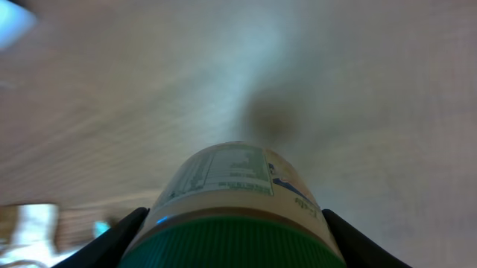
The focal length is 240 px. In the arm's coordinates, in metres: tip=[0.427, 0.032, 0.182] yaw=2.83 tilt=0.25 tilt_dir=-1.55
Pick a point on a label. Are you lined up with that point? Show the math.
Label: at (226, 170)
Spot straight below the gripper: (250, 132)
Gap right in the picture ≈ -0.004 m
Gap up in the picture ≈ 0.024 m (measured parallel to the ground, though from here the point appears below the landing spot)
Picture right, in the arm's axes = (cos(yaw), sin(yaw)) = (cos(2.83), sin(2.83)) = (-0.952, 0.307)
Picture up, in the arm's axes = (-sin(yaw), cos(yaw)) = (-0.307, -0.952)
Move = gap right · picture right + gap up · picture up = -0.004 · (-0.952, 0.307) + 0.024 · (-0.307, -0.952) = (-0.004, -0.024) m
Goal = tip + move = (0.427, 0.032) + (-0.004, -0.024) = (0.423, 0.008) m
Length of the move = √((-0.004)² + (-0.024)²) = 0.024 m
Lined up (within 0.02 m)? 0.024 ≥ 0.02, so no
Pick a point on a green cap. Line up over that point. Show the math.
Green cap: at (238, 242)
Spot straight below the gripper: (250, 132)
Gap right in the picture ≈ 0.003 m
Gap up in the picture ≈ 0.016 m (measured parallel to the ground, though from here the point appears below the landing spot)
Picture right, in the arm's axes = (cos(yaw), sin(yaw)) = (cos(2.83), sin(2.83)) = (-0.952, 0.307)
Picture up, in the arm's axes = (-sin(yaw), cos(yaw)) = (-0.307, -0.952)
Move = gap right · picture right + gap up · picture up = 0.003 · (-0.952, 0.307) + 0.016 · (-0.307, -0.952) = (-0.008, -0.014) m
Goal = tip + move = (0.427, 0.032) + (-0.008, -0.014) = (0.419, 0.018) m
Length of the move = √((-0.008)² + (-0.014)²) = 0.016 m
Lined up before the move (within 0.02 m)? 0.016 < 0.02, so yes
